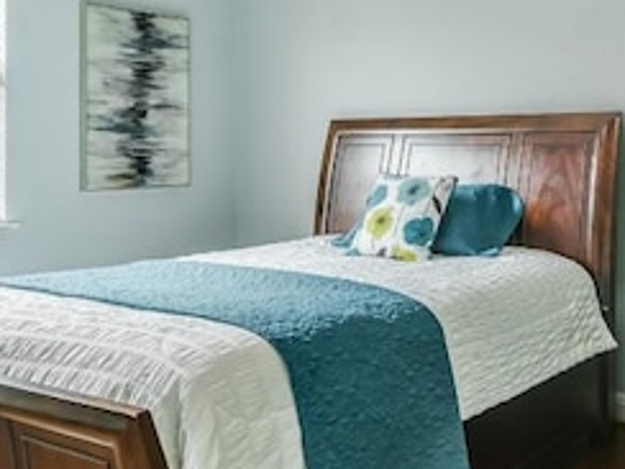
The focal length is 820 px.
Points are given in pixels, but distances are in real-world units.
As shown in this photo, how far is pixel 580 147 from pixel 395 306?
140 cm

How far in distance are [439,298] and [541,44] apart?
1.62 metres

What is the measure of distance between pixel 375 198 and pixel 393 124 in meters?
0.66

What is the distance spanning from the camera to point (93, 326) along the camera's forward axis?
2022 millimetres

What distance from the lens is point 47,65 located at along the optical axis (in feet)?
13.0

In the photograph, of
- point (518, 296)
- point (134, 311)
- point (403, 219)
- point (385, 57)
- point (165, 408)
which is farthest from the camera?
point (385, 57)

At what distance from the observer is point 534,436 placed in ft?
9.15

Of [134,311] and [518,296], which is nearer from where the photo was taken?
[134,311]

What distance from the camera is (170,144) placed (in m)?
4.50

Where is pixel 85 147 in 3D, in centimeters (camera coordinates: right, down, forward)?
(-102, -43, 413)

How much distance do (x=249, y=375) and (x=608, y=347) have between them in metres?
1.75

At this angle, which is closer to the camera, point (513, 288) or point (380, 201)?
point (513, 288)

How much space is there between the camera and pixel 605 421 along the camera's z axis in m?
3.21

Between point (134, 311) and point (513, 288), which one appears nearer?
point (134, 311)

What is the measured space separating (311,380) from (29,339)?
641 millimetres

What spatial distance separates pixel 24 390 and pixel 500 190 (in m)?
2.01

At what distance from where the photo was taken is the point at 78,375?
1.88m

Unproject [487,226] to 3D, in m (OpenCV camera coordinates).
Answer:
(0.70, -0.03, 3.18)

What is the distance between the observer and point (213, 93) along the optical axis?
470 cm

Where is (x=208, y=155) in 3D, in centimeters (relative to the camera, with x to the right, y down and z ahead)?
(-54, -45, 471)

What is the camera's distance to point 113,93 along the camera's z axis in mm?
4212

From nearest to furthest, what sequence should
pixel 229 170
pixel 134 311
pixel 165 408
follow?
pixel 165 408 → pixel 134 311 → pixel 229 170

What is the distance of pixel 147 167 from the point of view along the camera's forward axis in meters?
4.40
